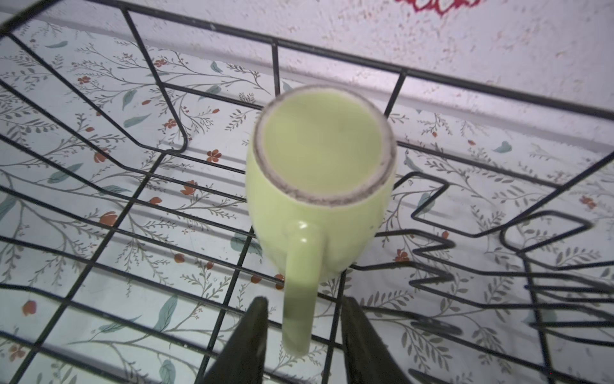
Query: Would you say the lime-green mug at pixel (319, 166) sits under 4 cm away from the camera? Yes or no?
Result: no
Query: Work out how far pixel (106, 91) is from the camera's viewpoint. Round it. Answer in a sentence.
Result: In camera coordinates, pixel (106, 91) has a depth of 27 cm.
Query: Which is the more distant of pixel (428, 112) and pixel (336, 173)? Answer in a sentence.
Result: Ranking pixel (428, 112) and pixel (336, 173) by depth, the farther comes out as pixel (428, 112).
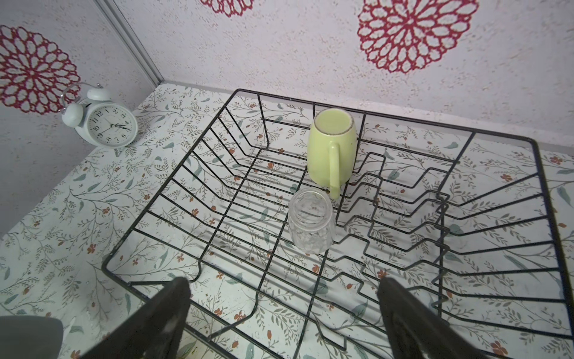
Query: Would you say pixel (261, 52) sits under 20 cm away from the camera? Yes or no?
Result: no
Query: Work out how far pixel (452, 222) is from the camera's viewpoint. Round it. Answer in a sentence.
Result: In camera coordinates, pixel (452, 222) has a depth of 32 cm.
Query: Which is the more distant of pixel (212, 159) and pixel (521, 306)? Answer in a sentence.
Result: Ranking pixel (212, 159) and pixel (521, 306) by depth, the farther comes out as pixel (212, 159).
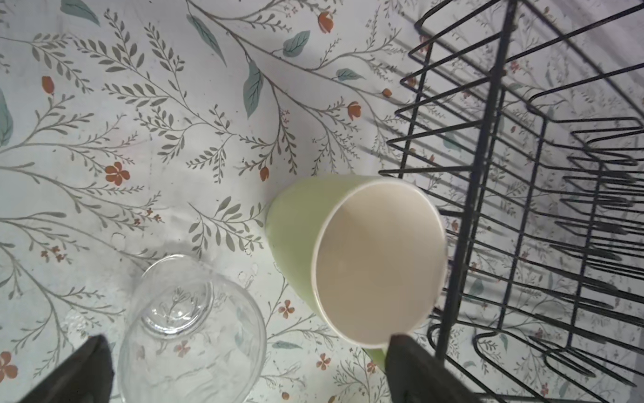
Query: Would you say pixel (242, 133) sits under 10 cm away from the camera? Yes or no?
Result: no
Query: Work out how far pixel (197, 317) is from the camera's viewpoint. Round it. Answer in a sentence.
Result: In camera coordinates, pixel (197, 317) has a depth of 22 cm.
Query: Which is the more distant of pixel (440, 94) and pixel (600, 179)? Answer in a sentence.
Result: Ranking pixel (440, 94) and pixel (600, 179) by depth, the farther comes out as pixel (600, 179).
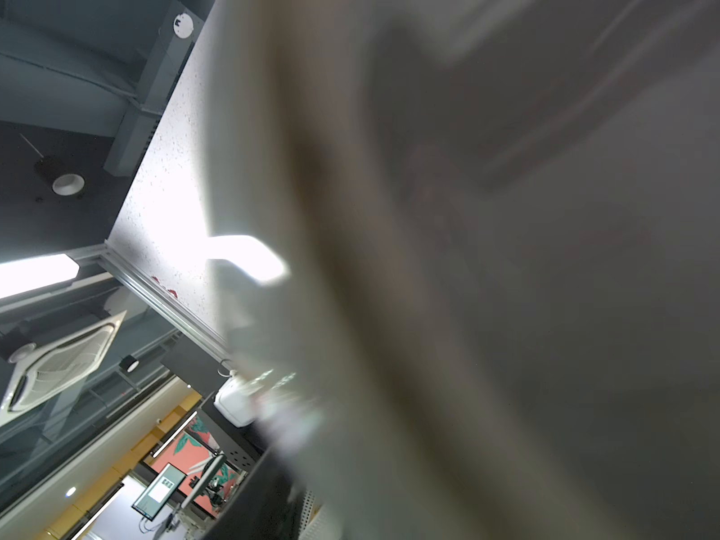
Query: Would you say pixel (231, 456) sits under 30 cm away from the camera? Yes or no?
Result: no
Query: Work out how far pixel (279, 488) is from the camera's viewpoint. Round it. Answer in a sentence.
Result: In camera coordinates, pixel (279, 488) has a depth of 8 cm.
Query: Which is the more distant of pixel (189, 348) and pixel (451, 489)? Answer in a sentence.
Result: Ranking pixel (189, 348) and pixel (451, 489) by depth, the farther comes out as pixel (189, 348).
